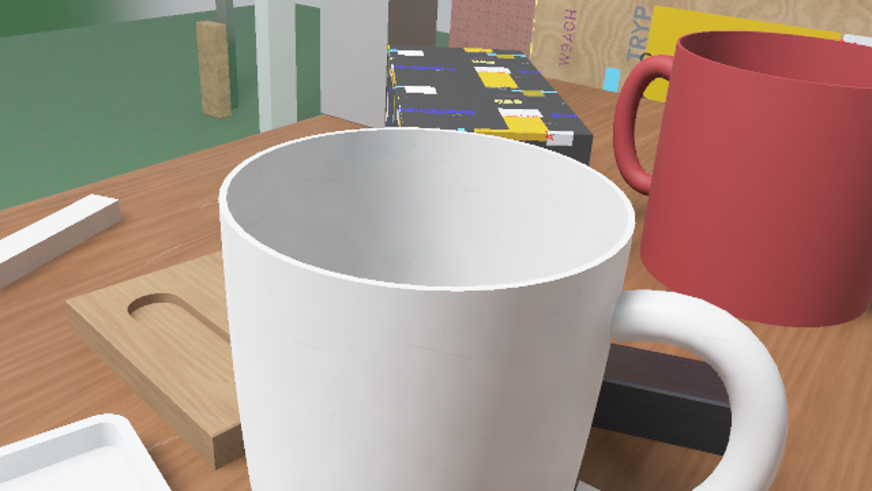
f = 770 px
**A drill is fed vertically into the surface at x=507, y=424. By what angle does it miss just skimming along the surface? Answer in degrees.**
2°.

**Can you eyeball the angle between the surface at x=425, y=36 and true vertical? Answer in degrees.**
0°.

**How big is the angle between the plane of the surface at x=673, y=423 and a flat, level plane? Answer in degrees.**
90°.

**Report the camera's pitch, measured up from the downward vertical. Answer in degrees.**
64°.

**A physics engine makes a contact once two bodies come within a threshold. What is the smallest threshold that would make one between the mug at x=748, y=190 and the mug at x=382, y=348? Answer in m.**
0.117 meters.

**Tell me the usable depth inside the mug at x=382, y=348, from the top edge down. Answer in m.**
0.084 meters.

